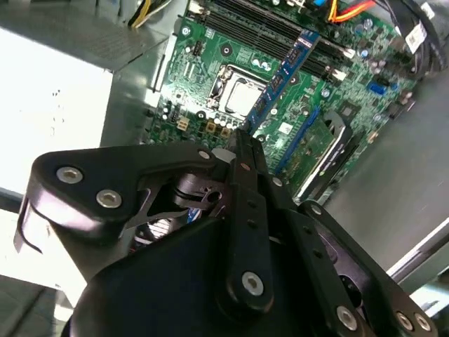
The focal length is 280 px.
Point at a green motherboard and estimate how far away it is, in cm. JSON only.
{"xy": [228, 54], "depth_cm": 27.9}
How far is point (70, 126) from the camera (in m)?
0.17
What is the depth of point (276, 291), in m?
0.07
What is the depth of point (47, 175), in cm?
7.1
